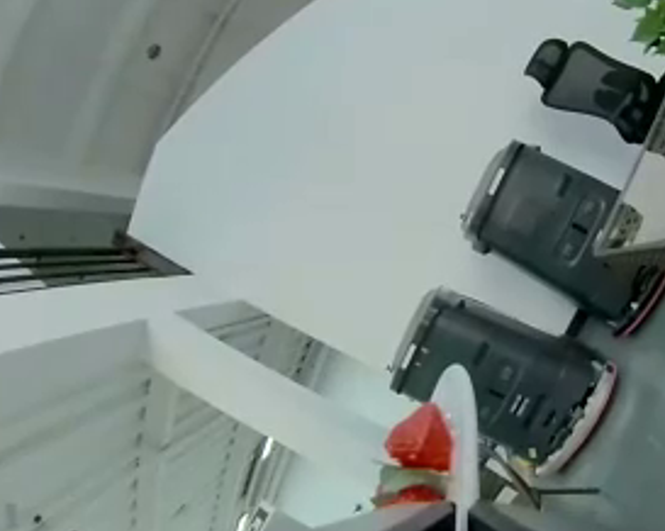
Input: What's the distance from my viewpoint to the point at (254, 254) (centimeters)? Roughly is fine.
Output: 288 cm
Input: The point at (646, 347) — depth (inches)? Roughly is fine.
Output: 48 in
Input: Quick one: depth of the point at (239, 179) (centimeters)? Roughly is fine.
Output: 292 cm
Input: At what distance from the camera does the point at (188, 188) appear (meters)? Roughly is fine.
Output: 3.10 m
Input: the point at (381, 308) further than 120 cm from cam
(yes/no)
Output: yes
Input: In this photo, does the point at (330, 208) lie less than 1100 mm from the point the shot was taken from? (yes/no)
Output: no
